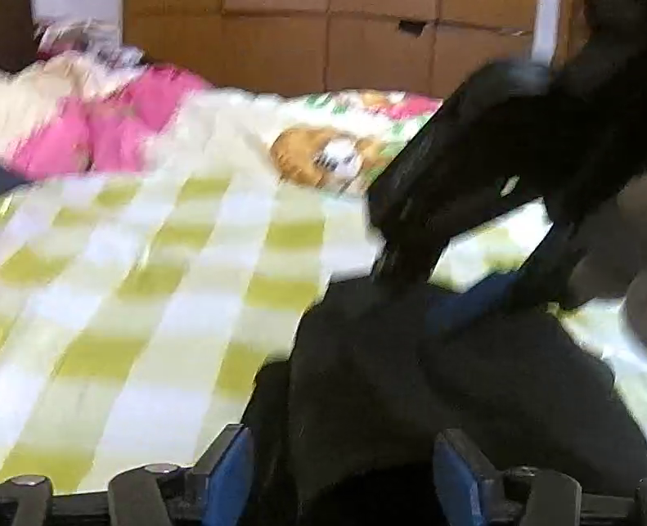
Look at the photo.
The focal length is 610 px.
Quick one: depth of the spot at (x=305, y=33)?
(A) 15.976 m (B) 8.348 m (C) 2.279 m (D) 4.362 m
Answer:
(C)
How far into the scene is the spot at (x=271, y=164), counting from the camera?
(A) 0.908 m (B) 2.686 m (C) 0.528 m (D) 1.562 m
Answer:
(A)
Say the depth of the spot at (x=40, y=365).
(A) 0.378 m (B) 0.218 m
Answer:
(A)
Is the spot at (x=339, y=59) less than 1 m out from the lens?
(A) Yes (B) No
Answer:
(B)
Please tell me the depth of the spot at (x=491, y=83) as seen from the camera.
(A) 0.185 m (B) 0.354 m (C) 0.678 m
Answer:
(A)
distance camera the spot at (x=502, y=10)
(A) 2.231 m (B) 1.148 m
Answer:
(A)
